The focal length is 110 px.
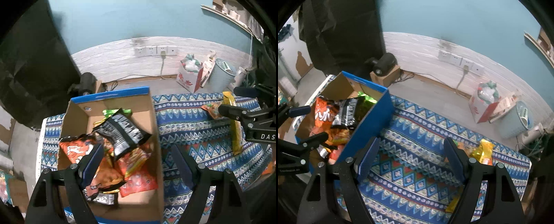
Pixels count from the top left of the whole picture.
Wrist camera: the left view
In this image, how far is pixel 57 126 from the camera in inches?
14.06

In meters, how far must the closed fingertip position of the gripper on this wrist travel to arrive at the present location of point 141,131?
0.080

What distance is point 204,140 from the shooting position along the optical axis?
10.93 inches

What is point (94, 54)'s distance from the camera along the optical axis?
0.675 metres

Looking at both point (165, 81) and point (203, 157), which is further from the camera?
point (165, 81)

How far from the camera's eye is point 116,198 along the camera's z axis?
0.715ft

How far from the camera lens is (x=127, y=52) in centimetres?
70.0

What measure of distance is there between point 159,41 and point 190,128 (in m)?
0.671

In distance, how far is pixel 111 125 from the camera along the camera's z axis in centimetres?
21.6

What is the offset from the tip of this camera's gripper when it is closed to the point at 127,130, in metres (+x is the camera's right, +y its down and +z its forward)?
(-0.019, -0.007, 0.077)

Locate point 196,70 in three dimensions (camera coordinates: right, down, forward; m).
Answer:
(0.425, -0.326, 0.623)

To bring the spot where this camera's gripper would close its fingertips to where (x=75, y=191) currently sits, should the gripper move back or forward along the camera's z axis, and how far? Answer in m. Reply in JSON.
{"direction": "back", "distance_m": 0.085}

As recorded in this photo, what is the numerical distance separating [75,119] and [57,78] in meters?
0.497

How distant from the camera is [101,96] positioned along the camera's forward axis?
0.264m

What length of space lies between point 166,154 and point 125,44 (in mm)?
745

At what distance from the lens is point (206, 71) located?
71.4 cm

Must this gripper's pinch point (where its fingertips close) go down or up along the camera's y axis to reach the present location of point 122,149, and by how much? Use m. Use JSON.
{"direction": "down", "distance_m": 0.029}

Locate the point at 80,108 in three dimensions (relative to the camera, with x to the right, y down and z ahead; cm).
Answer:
(-18.2, -2.4, 30.1)

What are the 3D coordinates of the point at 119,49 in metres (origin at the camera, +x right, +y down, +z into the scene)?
(-0.131, -0.499, 0.670)

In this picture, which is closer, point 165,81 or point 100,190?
point 100,190

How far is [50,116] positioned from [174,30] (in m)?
1.013

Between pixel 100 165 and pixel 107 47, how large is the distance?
0.772m

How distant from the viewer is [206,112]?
322mm

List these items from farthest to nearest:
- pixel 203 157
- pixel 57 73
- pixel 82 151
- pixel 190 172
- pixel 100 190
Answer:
1. pixel 57 73
2. pixel 203 157
3. pixel 82 151
4. pixel 100 190
5. pixel 190 172

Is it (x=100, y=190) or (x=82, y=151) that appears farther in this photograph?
(x=82, y=151)

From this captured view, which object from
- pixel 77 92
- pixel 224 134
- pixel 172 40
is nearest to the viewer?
pixel 224 134

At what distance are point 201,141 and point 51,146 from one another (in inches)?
21.94
